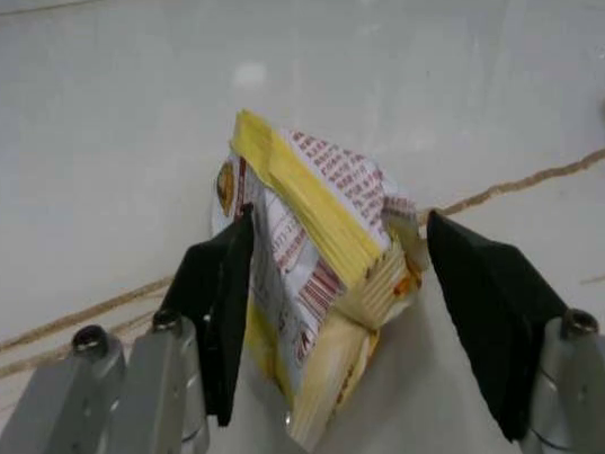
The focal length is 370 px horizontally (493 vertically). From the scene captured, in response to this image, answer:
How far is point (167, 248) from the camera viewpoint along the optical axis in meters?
0.152

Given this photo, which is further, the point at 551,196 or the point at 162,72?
the point at 162,72

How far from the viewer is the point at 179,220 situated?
161 mm

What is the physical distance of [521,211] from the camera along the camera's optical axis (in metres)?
0.146

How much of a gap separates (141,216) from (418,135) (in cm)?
13.5

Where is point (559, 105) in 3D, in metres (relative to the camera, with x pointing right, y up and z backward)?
(0.132, 0.047, -0.185)

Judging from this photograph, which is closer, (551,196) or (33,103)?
(551,196)

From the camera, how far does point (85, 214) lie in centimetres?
16.8

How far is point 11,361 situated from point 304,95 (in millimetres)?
163

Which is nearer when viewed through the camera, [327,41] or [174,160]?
[174,160]

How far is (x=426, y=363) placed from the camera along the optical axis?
4.59 inches

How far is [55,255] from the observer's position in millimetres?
155

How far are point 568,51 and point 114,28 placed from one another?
32.2cm

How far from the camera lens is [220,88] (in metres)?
0.224

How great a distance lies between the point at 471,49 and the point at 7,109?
0.969ft

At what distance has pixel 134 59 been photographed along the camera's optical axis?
25.8 cm

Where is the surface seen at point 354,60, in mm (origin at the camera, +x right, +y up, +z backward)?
(33, 78, -229)
